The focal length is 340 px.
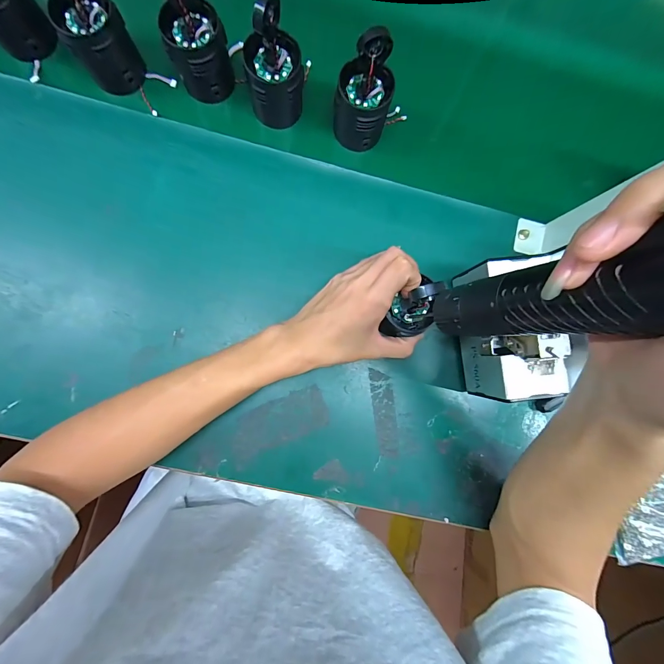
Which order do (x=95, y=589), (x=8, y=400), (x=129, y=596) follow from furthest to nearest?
(x=8, y=400) > (x=129, y=596) > (x=95, y=589)

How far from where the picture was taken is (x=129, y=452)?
0.278 m

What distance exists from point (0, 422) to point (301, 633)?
33.9 cm

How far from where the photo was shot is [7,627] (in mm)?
179

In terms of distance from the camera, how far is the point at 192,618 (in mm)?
242

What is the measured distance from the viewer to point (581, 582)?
0.266m

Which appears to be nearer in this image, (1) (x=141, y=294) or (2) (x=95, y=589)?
(2) (x=95, y=589)

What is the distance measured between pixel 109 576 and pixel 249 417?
0.513ft

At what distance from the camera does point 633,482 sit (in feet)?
0.591

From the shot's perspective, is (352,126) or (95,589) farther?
(352,126)

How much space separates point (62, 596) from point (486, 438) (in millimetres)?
372

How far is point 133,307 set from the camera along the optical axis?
34.7 cm

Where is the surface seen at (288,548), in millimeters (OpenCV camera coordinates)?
(-45, 224, 350)

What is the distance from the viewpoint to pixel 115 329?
341mm

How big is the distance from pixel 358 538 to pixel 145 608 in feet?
0.678

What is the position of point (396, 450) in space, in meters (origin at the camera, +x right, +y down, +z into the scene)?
(0.068, 0.126, 0.359)

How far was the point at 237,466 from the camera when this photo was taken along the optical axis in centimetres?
34.5

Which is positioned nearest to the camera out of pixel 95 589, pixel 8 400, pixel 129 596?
pixel 95 589

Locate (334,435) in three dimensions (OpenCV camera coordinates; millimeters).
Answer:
(3, 109, 354)

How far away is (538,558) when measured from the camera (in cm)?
27.0

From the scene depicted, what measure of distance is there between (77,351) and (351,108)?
362 mm

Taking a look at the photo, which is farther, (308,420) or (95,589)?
(308,420)

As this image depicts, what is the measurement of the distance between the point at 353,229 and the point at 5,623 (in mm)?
392
